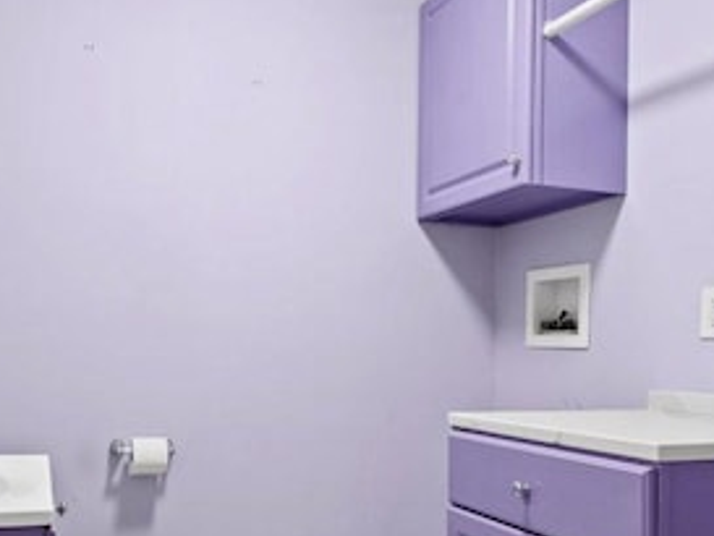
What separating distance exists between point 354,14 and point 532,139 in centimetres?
84

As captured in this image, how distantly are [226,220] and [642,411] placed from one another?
1286mm

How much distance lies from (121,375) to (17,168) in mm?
678

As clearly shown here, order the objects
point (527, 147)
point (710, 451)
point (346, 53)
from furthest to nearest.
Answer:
point (346, 53) > point (527, 147) > point (710, 451)

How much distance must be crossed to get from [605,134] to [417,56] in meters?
0.75

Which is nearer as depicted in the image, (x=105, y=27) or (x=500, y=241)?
(x=105, y=27)

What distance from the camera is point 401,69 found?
2643 millimetres

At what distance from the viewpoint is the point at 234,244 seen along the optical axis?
235 cm

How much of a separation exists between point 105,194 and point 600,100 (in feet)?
4.66

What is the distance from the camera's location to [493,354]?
106 inches

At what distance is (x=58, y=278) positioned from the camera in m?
2.11

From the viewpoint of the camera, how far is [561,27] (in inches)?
82.0

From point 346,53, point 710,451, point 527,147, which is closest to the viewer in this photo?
point 710,451

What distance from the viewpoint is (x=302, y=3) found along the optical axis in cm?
251

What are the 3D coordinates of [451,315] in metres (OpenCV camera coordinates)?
(0.31, 0.17, 2.65)

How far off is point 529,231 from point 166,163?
47.1 inches

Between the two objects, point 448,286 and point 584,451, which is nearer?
point 584,451

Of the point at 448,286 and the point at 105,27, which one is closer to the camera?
the point at 105,27

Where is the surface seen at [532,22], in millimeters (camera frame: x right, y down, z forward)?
(446, -645, 2142)

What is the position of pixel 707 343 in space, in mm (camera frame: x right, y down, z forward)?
(818, 189, 1919)

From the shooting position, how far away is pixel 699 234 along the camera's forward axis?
1.97 meters

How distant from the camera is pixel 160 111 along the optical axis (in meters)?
2.28

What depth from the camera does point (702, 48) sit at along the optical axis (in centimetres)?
201
